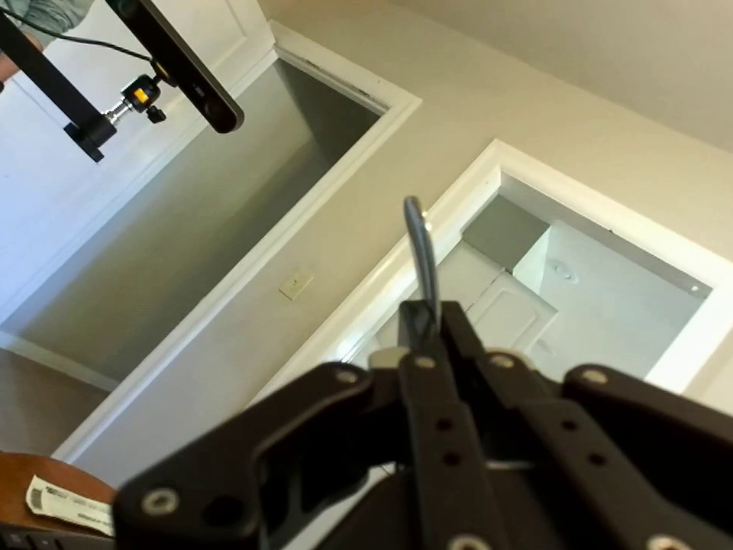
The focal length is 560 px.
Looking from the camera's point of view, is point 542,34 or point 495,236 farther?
point 495,236

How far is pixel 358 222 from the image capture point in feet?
6.970

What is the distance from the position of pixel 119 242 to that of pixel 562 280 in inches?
88.86

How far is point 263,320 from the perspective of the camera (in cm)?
207.6

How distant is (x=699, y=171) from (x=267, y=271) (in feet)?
5.048

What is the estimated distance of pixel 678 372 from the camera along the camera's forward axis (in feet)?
5.756

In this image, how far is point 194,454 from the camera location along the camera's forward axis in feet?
0.304

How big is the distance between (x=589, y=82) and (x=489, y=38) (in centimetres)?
43.5

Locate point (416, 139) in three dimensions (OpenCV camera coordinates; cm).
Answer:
(19.1, -52.8, 220.6)

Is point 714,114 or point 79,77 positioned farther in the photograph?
point 79,77

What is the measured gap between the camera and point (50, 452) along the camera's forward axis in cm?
222.8

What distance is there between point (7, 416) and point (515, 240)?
2424mm

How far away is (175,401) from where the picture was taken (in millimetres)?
2049

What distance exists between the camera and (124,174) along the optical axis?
2506 millimetres

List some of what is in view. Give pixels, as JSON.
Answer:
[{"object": "slim metal spoon", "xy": [422, 249]}]

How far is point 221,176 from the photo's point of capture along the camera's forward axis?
2935 mm

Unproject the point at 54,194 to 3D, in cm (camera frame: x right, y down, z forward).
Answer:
(-133.8, -34.6, 231.5)

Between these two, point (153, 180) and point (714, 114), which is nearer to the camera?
point (714, 114)
